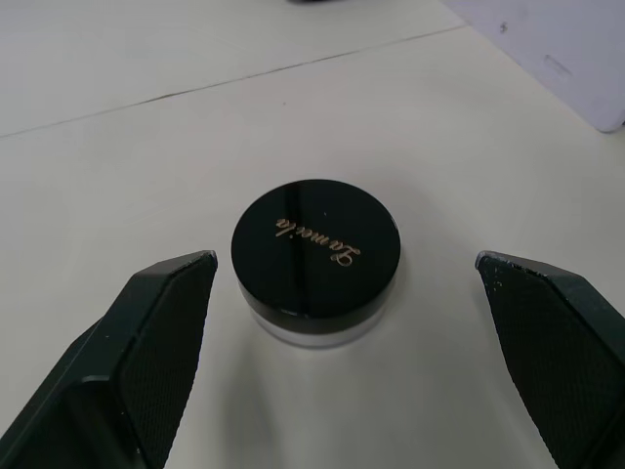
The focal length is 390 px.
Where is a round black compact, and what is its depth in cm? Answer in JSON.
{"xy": [315, 244], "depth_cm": 11.5}
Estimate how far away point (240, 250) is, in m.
0.115
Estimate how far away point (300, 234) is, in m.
0.117
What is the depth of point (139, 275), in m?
0.074
